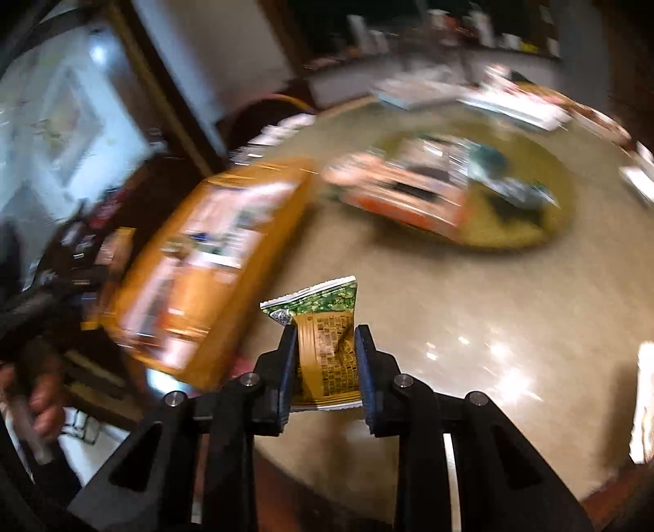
Q1. Quick one: how much further out is the spot at pixel [511, 325] than the spot at pixel [506, 409]? A rough figure will do.
A1. Around 4cm

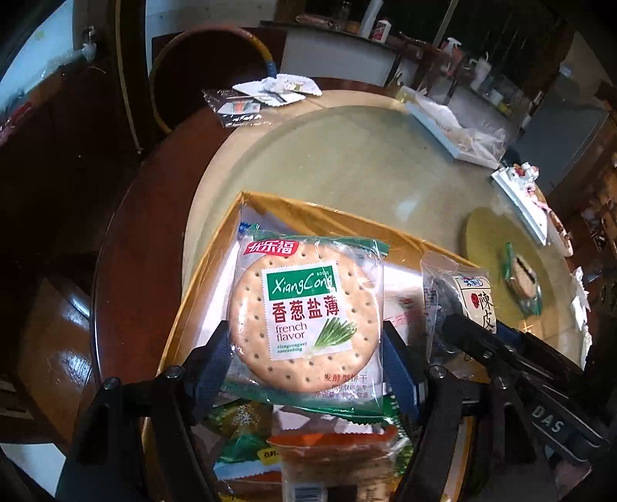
Q2. Quick one: how much further out is the spot at pixel [199, 102] than the spot at pixel [139, 102]? A rough figure will do.
A2. Around 24cm

